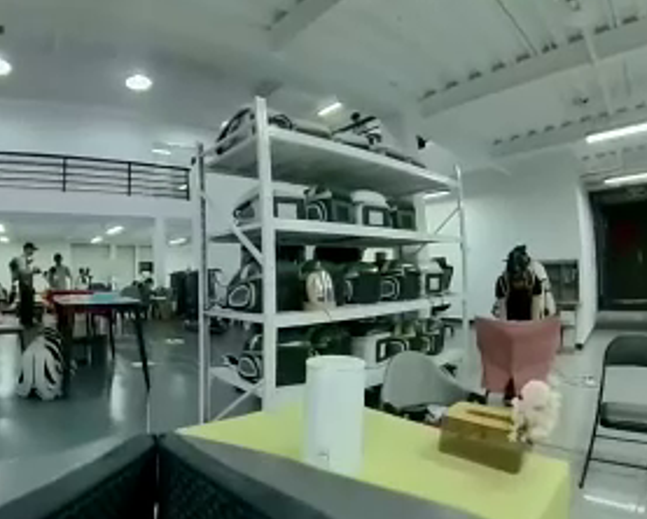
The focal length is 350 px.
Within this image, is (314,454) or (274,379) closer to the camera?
(314,454)

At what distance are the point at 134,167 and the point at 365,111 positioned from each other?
5.596m

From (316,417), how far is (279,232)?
1093 mm

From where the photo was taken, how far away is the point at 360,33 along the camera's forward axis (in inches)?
100.59

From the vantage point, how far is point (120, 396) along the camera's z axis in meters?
2.295

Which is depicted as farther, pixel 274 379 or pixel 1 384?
pixel 1 384

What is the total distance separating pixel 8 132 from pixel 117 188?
2683mm

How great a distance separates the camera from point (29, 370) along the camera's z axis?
182.1 centimetres

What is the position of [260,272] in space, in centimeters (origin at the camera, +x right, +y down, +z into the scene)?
(-29.2, 6.1, 169.3)

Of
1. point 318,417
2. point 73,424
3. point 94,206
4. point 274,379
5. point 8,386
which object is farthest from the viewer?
point 94,206

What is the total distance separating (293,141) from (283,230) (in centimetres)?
43.5

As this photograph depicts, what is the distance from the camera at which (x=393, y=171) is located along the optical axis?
240.4 cm

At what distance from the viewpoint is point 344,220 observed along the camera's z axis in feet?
7.016

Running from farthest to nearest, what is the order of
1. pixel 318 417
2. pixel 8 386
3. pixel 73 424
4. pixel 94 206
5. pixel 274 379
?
pixel 94 206 → pixel 8 386 → pixel 73 424 → pixel 274 379 → pixel 318 417

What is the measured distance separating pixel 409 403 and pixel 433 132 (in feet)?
10.259

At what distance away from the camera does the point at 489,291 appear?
19.974 ft

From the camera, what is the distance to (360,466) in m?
0.821

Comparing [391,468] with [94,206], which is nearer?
[391,468]

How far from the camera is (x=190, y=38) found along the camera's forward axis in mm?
1912

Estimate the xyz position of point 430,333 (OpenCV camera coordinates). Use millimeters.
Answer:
(787, 516, 2711)

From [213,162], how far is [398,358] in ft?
4.769

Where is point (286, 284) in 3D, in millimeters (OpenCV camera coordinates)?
(-177, 119, 1765)

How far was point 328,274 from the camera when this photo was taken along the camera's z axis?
183.0 centimetres
